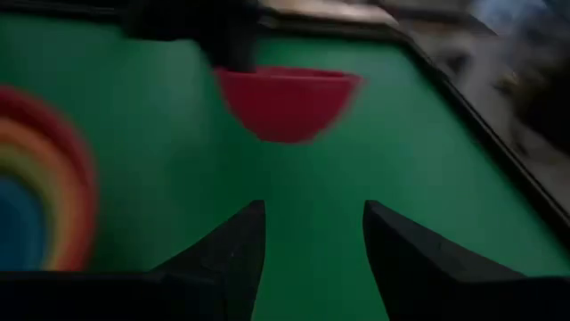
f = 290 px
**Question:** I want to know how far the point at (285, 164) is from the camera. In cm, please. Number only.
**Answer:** 33.6

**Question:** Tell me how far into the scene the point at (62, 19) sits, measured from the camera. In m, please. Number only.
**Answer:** 0.449

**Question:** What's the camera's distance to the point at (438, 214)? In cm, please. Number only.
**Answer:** 32.7

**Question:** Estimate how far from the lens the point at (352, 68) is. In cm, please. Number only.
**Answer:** 50.7

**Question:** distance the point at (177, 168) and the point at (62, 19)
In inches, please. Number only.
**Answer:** 14.2

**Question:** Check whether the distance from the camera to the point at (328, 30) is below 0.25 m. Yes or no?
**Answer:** No.

